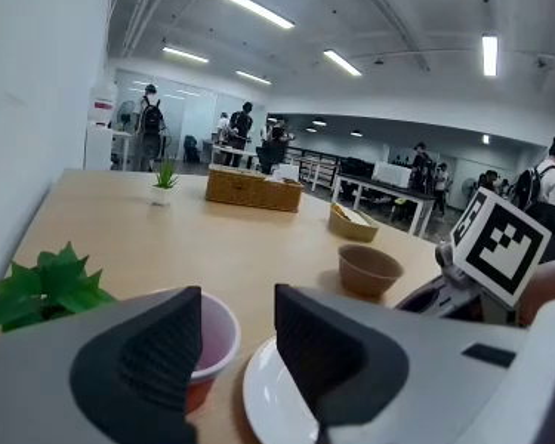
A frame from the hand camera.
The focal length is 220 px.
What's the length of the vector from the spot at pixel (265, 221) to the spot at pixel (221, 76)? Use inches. 216.2 in.
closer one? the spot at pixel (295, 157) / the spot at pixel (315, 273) The spot at pixel (315, 273).
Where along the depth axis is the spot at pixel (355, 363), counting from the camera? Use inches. 2.8 in.
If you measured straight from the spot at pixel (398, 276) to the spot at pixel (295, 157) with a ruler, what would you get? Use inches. 197.4 in.
